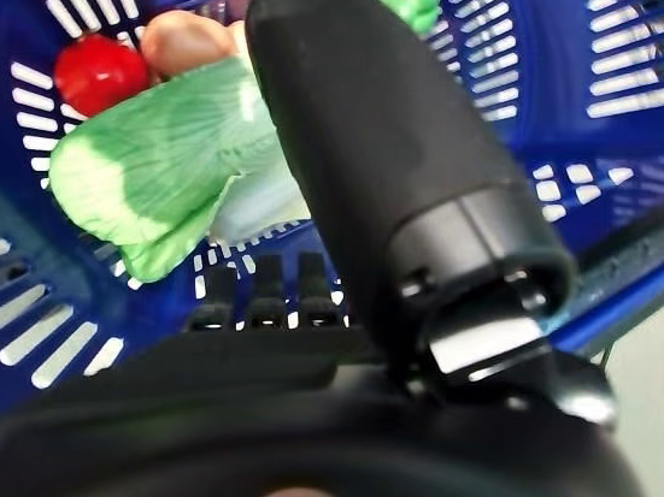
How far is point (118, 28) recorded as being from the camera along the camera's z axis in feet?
0.849

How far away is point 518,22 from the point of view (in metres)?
0.295

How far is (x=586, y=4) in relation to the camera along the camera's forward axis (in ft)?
0.834

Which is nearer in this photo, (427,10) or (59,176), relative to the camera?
(59,176)

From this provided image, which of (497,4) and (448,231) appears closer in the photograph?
(448,231)

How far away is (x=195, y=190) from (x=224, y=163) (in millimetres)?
29

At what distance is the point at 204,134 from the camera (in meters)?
0.242

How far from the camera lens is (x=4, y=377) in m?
0.129

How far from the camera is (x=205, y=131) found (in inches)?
9.55

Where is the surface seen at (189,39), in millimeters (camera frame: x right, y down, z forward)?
(-113, -166, 275)

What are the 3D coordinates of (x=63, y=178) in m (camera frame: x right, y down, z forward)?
(-0.158, -0.041, 0.204)

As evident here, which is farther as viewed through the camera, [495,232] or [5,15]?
[5,15]

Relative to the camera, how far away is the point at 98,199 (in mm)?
214

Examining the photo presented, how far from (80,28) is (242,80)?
12.5 centimetres

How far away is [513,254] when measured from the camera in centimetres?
5.5

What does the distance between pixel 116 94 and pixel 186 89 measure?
0.214 feet

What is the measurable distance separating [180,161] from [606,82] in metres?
0.296

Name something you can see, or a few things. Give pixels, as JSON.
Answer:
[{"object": "red tomato", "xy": [92, 74]}]
